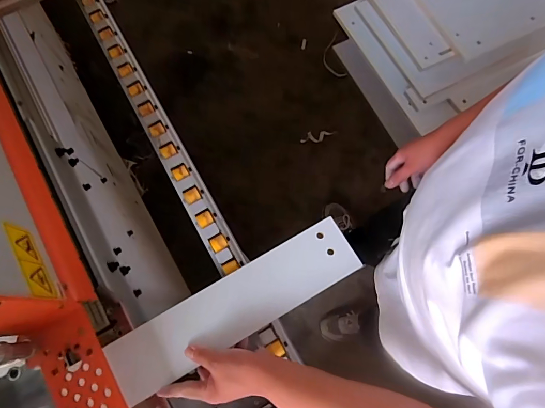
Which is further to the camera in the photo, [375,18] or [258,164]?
[258,164]

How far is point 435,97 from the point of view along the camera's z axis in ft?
3.588

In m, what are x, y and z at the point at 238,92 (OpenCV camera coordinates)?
(-0.159, -0.522, 1.708)

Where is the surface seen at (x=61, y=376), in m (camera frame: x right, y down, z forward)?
(-0.287, 0.235, 0.480)

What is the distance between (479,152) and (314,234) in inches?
12.71

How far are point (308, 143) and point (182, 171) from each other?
107.2 centimetres

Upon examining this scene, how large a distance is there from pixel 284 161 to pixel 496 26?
886mm

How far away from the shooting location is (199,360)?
0.521m

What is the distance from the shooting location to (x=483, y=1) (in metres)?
1.137

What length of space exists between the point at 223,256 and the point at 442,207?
1.231 ft

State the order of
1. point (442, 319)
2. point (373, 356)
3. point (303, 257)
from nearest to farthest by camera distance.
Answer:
point (442, 319), point (303, 257), point (373, 356)

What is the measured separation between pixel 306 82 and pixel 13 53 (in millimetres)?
1176

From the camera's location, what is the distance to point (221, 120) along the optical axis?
1.676 meters

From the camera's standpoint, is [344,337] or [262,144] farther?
[262,144]

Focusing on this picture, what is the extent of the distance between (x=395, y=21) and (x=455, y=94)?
0.934 ft

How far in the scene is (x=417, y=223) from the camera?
38.0 centimetres

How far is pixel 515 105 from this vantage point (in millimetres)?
283

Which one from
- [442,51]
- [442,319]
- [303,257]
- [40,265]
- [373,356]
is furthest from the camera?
[373,356]

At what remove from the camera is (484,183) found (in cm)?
29.3

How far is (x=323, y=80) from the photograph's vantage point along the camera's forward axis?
1717 millimetres

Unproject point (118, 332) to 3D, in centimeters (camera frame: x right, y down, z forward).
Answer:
(-24.9, 20.7, 57.2)

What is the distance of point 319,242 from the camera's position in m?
0.593
